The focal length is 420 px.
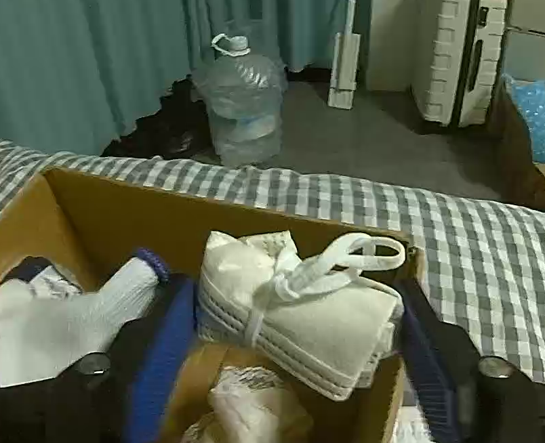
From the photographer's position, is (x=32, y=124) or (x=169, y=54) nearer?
(x=32, y=124)

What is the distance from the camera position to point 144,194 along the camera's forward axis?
0.20 m

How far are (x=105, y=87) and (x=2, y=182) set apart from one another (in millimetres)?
1129

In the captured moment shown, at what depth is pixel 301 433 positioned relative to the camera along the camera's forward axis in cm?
20.1

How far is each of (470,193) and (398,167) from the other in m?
0.28

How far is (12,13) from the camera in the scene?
0.85 meters

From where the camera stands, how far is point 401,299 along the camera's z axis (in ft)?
0.34

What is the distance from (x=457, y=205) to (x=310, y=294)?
268 millimetres

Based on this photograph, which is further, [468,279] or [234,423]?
[468,279]

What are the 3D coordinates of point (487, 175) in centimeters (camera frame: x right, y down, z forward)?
(81.2, -16.2, 143.2)

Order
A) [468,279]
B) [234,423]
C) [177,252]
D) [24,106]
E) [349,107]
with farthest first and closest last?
[349,107], [24,106], [468,279], [177,252], [234,423]

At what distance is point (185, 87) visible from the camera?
179.0 centimetres

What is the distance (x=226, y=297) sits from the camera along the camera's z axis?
0.11m

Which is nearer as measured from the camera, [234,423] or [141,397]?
[141,397]

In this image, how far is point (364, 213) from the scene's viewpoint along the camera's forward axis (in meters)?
0.33

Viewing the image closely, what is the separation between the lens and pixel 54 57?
41.60 inches

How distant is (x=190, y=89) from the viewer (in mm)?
1773

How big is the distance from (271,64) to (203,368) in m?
1.31

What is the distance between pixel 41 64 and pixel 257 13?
1101mm

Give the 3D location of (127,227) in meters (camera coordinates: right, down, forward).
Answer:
(-0.082, 0.004, 0.229)

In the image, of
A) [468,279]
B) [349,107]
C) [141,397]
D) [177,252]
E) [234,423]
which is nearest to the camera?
[141,397]

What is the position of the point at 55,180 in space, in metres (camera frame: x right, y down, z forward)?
(-0.128, -0.021, 0.222)

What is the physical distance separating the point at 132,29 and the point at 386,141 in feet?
3.61
